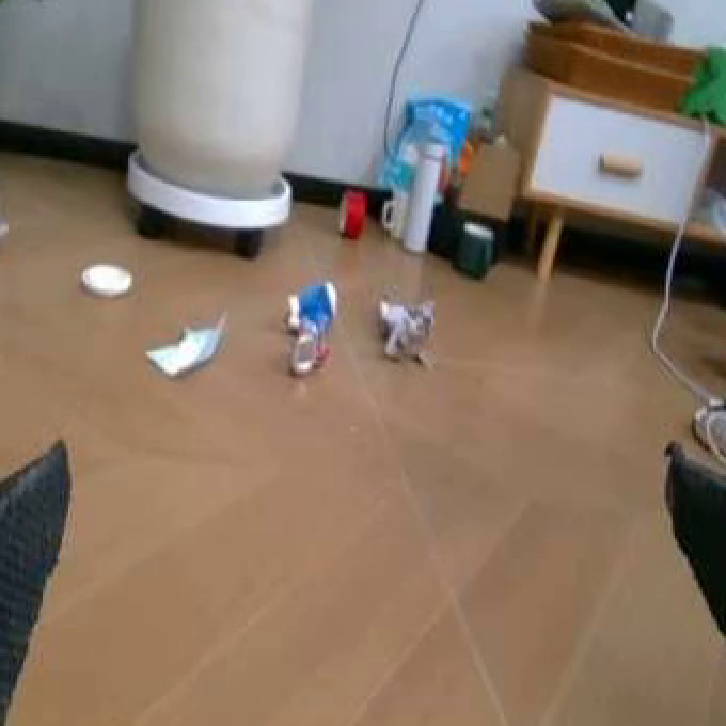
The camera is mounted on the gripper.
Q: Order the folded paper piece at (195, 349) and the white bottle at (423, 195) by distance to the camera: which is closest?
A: The folded paper piece
